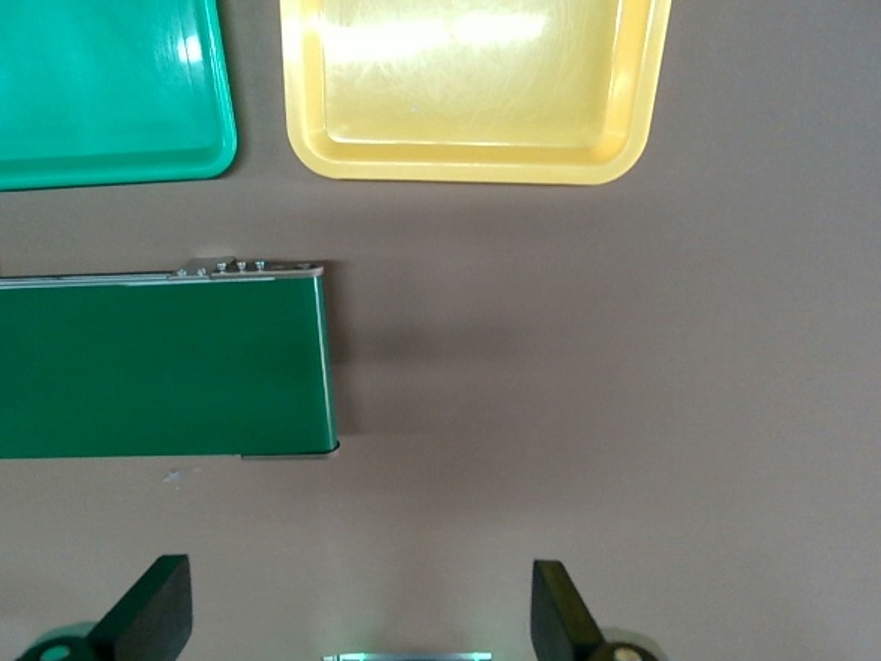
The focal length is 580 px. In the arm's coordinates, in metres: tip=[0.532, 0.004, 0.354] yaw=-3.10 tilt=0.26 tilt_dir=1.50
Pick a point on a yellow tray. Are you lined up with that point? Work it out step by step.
Yellow tray: at (469, 90)
Where the gripper would land: (400, 279)
Offset right in the image ≈ 0.054 m
Offset up in the image ≈ 0.147 m
Image right, in the arm's axes = (cos(yaw), sin(yaw)) = (cos(-3.10), sin(-3.10)) = (-0.999, -0.042)
Image up, in the arm's axes = (-sin(yaw), cos(yaw)) = (0.042, -0.999)
Move = offset right × image right + offset up × image up = 0.054 × (-0.999, -0.042) + 0.147 × (0.042, -0.999) = (-0.048, -0.149) m
New position = tip + move = (0.532, 0.004) + (-0.048, -0.149) = (0.484, -0.145) m
Distance to move = √((-0.048)² + (-0.149)²) = 0.157 m
Lined up (within 0.02 m)? 0.157 ≥ 0.02, so no
